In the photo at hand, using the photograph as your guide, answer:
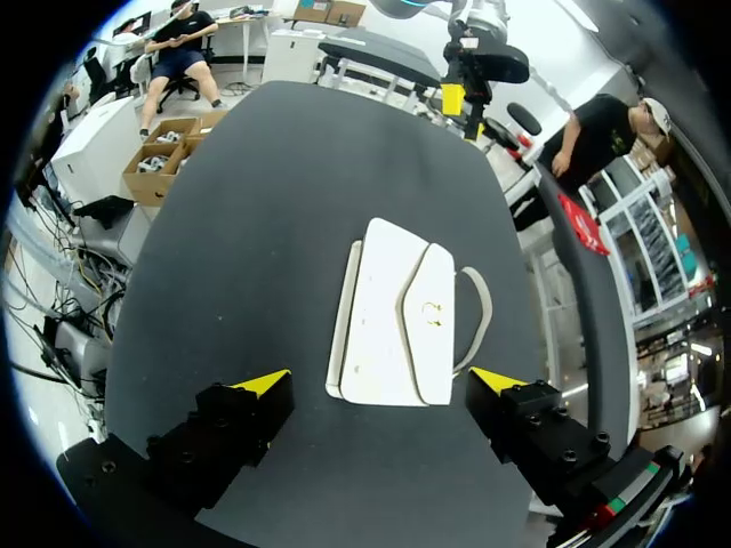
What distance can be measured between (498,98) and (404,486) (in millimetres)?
3572

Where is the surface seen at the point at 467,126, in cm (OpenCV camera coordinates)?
(13.4, -23.7, 29.1)

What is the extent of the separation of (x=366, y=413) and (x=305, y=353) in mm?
97

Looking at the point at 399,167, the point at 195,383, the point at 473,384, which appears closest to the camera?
the point at 473,384

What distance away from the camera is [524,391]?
0.072 m

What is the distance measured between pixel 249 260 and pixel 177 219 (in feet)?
0.438

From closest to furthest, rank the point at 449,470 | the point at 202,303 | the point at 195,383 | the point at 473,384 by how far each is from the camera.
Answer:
the point at 473,384 → the point at 195,383 → the point at 202,303 → the point at 449,470

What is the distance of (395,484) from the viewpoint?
21.9 cm

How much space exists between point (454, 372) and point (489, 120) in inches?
65.24

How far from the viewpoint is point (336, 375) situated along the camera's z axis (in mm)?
250

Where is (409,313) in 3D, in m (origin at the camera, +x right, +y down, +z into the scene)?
(0.031, 0.030, 0.240)

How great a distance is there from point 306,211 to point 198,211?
15.9cm

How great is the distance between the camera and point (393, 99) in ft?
6.630

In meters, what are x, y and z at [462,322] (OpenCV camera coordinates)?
(0.126, 0.059, 0.347)

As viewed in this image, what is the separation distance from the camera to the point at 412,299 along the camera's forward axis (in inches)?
9.78

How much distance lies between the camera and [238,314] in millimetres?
233

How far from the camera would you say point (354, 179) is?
1.226 ft

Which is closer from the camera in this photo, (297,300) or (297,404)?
(297,404)

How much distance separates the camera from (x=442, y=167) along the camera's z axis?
497 millimetres

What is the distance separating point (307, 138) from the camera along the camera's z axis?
376 mm

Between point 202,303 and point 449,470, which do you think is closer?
point 202,303

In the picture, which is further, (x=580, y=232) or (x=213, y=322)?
(x=580, y=232)

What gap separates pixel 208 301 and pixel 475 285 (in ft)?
1.285
